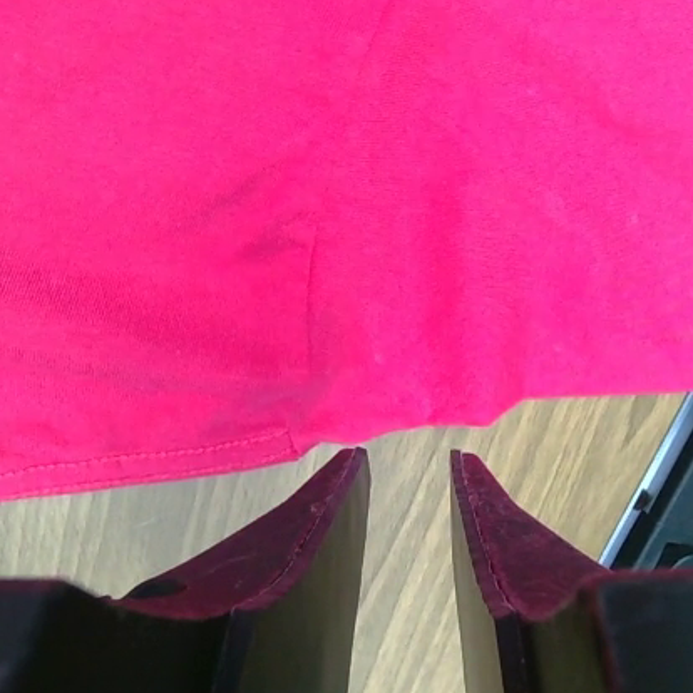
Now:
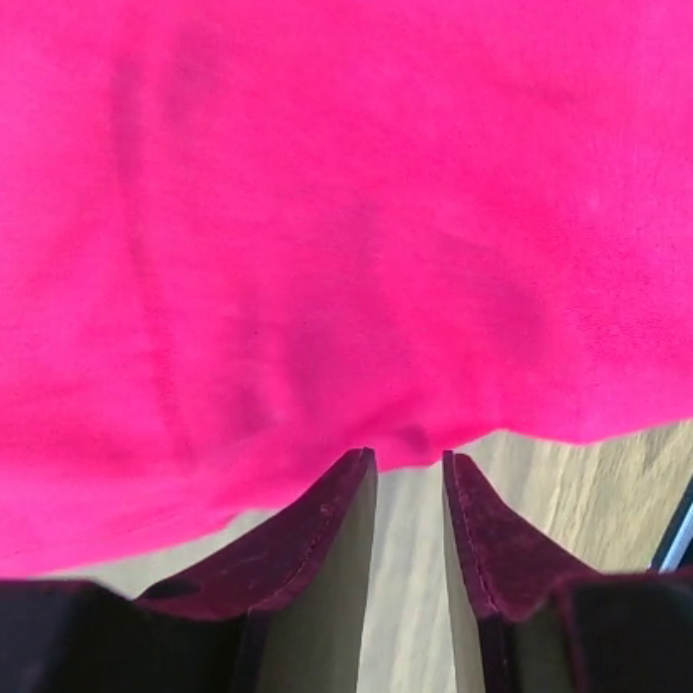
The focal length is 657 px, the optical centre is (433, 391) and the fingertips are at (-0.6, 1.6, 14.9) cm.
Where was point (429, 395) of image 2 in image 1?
[486, 356]
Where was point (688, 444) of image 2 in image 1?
[655, 429]
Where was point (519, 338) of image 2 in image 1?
[565, 317]
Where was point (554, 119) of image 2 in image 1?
[625, 151]
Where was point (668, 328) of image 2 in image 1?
[665, 325]
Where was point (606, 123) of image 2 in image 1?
[656, 159]
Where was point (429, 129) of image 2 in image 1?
[545, 140]
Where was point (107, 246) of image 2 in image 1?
[293, 177]
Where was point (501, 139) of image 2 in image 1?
[588, 159]
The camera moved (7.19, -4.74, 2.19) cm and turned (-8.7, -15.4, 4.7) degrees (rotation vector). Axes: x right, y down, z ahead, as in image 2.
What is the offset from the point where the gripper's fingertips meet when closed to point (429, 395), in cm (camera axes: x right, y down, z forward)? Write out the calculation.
In image 1: (486, 356)
Lens distortion: small
Without the rotation = (486, 356) rotated by (8.7, 15.4, -4.7) degrees = (668, 236)
Parallax in x = 668 − 429 = 239 px
Pixels from centre = 668 − 433 = 235 px
Depth = (focal length × move right − pixels from centre × move ahead) ÷ parallax = (657 × 7.19 − 235 × 2.19) ÷ 239 = (4723.83 − 514.65) ÷ 239 = 4209.18 ÷ 239 = 17.6 cm
Right of the camera = (x − centre x) × depth ÷ focal length = (429 − 433) × 17.6 ÷ 657 = -0.1 cm
Down from the camera = (y − centre y) × depth ÷ focal length = (395 − 391) × 17.6 ÷ 657 = 0.1 cm
Offset = (right, down, depth) − fingertips = (-0.1, 0.1, 17.6) − (-0.6, 1.6, 14.9) = (0.5, -1.5, 2.7) cm
Would the fingertips close on that exact spot? no
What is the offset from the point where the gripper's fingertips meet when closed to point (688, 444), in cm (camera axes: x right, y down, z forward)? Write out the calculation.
In image 1: (655, 429)
Lens distortion: small
Without the rotation = (655, 429) rotated by (8.7, 15.4, -4.7) degrees = (878, 298)
Parallax in x = 878 − 688 = 190 px
Pixels from centre = 878 − 433 = 445 px
Depth = (focal length × move right − pixels from centre × move ahead) ÷ parallax = (657 × 7.19 − 445 × 2.19) ÷ 190 = (4723.83 − 974.55) ÷ 190 = 3749.28 ÷ 190 = 19.7 cm
Right of the camera = (x − centre x) × depth ÷ focal length = (688 − 433) × 19.7 ÷ 657 = 7.6 cm
Down from the camera = (y − centre y) × depth ÷ focal length = (444 − 391) × 19.7 ÷ 657 = 1.6 cm
Offset = (right, down, depth) − fingertips = (7.6, 1.6, 19.7) − (-0.6, 1.6, 14.9) = (8.2, 0.0, 4.8) cm
Would the fingertips close on that exact spot? no
